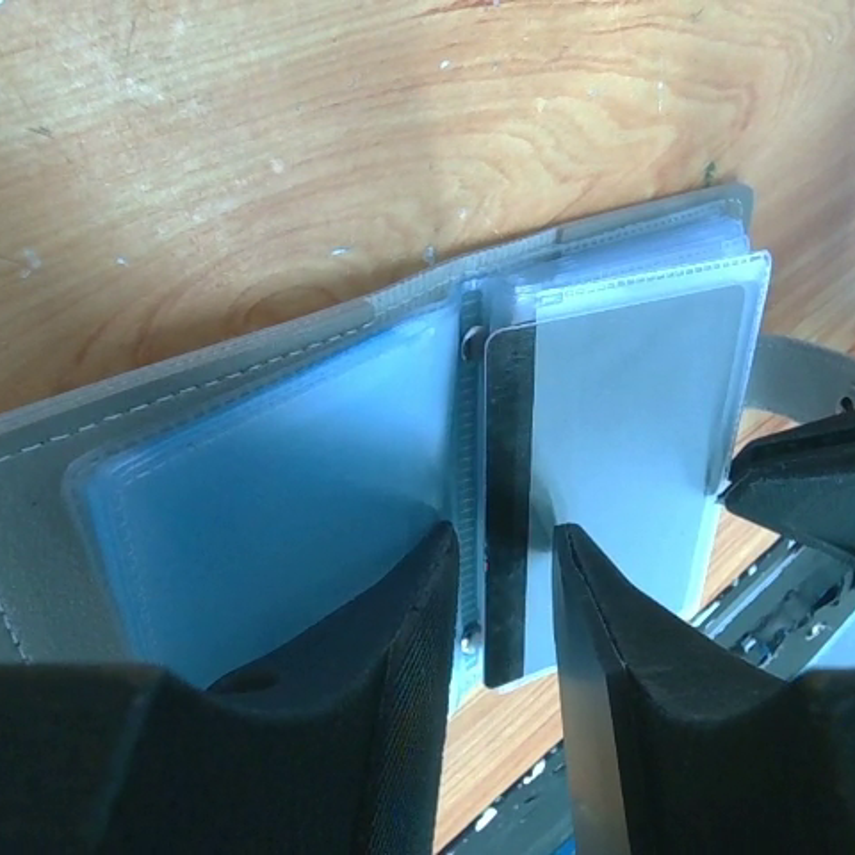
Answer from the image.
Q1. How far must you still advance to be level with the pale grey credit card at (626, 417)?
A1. Close to 1.7 centimeters.

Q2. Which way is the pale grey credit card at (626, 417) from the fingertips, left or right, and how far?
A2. Maybe 2.4 centimeters to the right.

